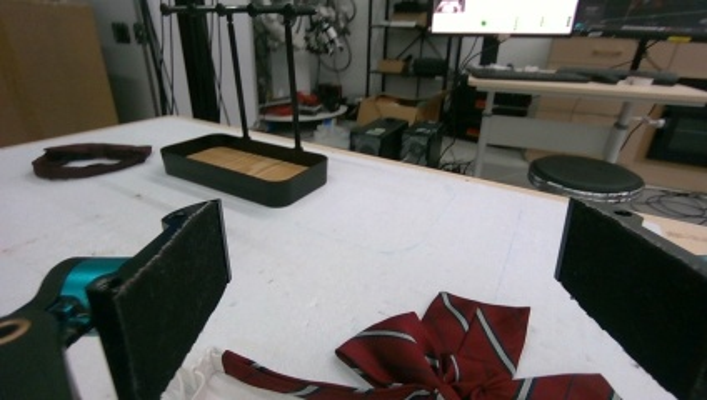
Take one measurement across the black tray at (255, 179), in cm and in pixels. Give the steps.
Actual span ~ 20.1 cm
Edges: (160, 151), (320, 185)
Span in the image = sqrt((320 - 160)**2 + (185 - 151)**2) = 164 px
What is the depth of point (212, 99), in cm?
148.6
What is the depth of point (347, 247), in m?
0.31
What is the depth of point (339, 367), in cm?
20.1
